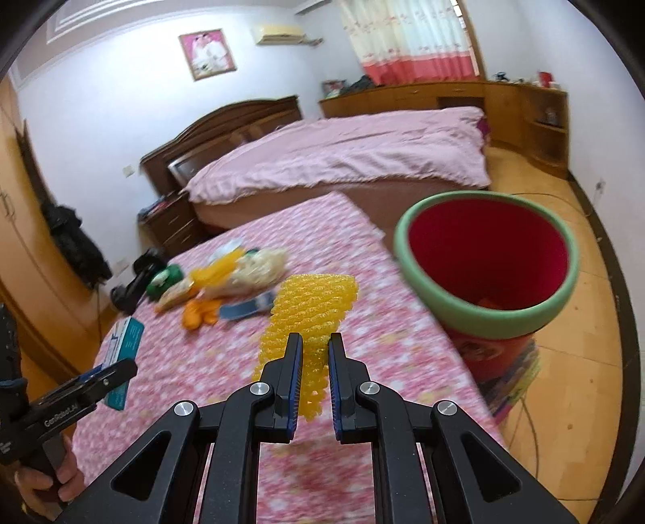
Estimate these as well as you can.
less depth (the spot at pixel (208, 181) vs the spot at pixel (274, 447)) ... The spot at pixel (274, 447).
less depth (the spot at pixel (418, 208) vs the spot at pixel (317, 488)) ... The spot at pixel (317, 488).
less depth (the spot at pixel (265, 464) vs the spot at pixel (197, 396)) ... The spot at pixel (265, 464).
